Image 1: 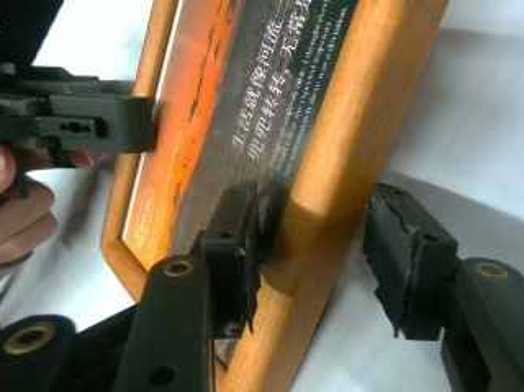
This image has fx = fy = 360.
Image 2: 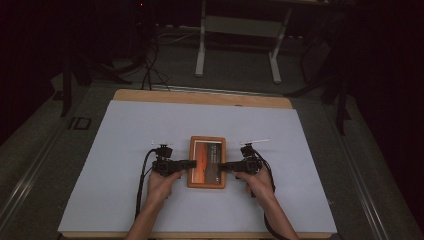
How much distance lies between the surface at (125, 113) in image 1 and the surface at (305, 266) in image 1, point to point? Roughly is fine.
Around 11 cm
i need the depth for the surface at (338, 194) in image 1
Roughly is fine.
Around 9 cm
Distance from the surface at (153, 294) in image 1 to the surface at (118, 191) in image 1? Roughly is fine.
Around 13 cm
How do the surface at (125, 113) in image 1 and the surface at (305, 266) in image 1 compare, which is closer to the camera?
The surface at (305, 266) in image 1
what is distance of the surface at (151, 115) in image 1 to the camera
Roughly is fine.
Around 16 cm
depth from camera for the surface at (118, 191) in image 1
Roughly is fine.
Around 18 cm
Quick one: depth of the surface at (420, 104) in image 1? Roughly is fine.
Around 12 cm
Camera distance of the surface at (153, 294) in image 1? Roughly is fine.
Around 6 cm
